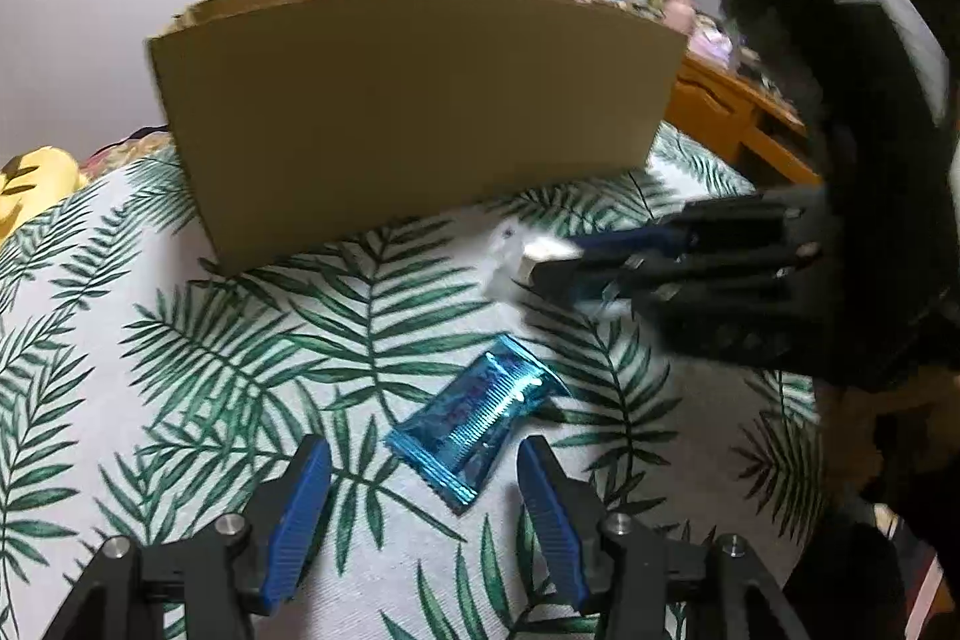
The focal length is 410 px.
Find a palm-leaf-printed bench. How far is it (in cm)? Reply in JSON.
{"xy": [271, 321], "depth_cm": 16.9}
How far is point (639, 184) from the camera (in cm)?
25.5
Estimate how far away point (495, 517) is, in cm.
12.4
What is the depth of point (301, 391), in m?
0.150
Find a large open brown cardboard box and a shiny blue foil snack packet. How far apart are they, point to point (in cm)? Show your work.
Large open brown cardboard box: pixel (416, 109), depth: about 15.8 cm
Shiny blue foil snack packet: pixel (476, 417), depth: about 13.4 cm
Offset in the image plane: about 12.8 cm
Depth offset = 15.8 - 13.4 = 2.4 cm
Straight-line distance = sqrt(offset in the image plane^2 + depth offset^2) = sqrt(12.8^2 + 2.4^2) = 13.0 cm
